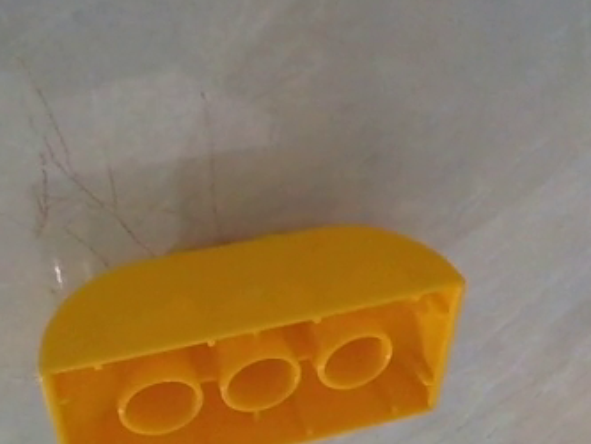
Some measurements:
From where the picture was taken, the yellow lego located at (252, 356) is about 105 millimeters away.
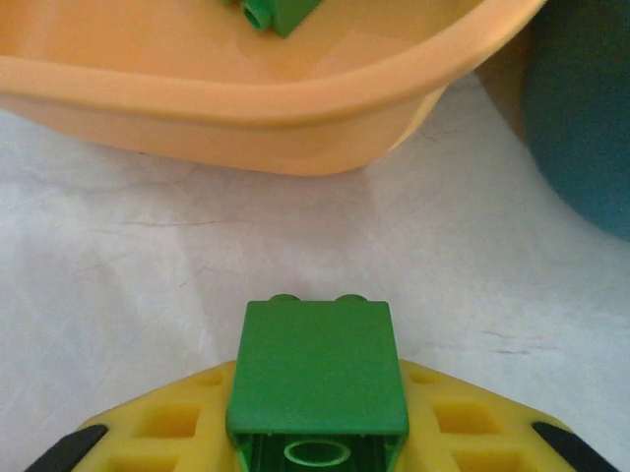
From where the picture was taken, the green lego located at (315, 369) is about 68 millimeters away.
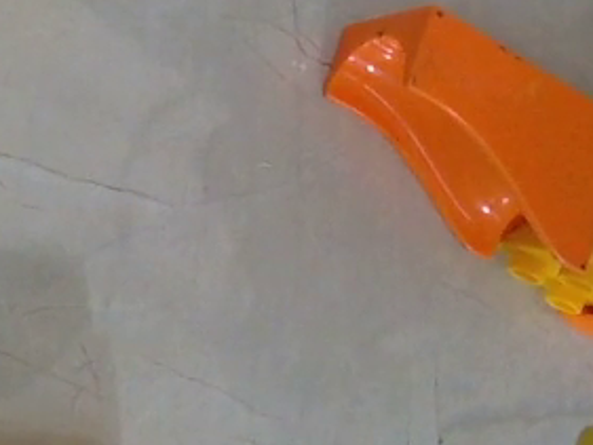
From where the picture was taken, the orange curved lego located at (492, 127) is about 189 millimeters away.
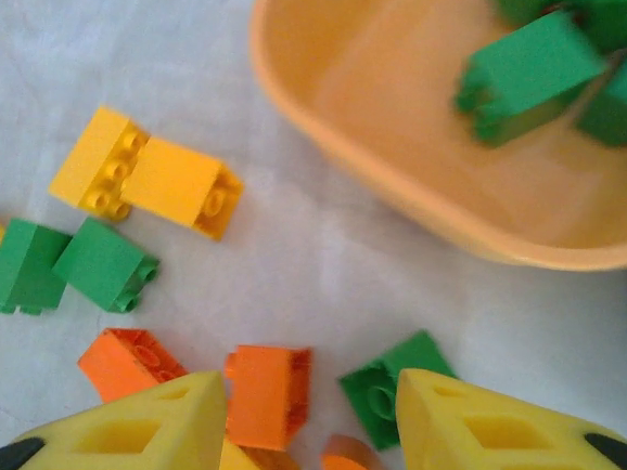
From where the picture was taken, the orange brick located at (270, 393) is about 141 millimeters away.
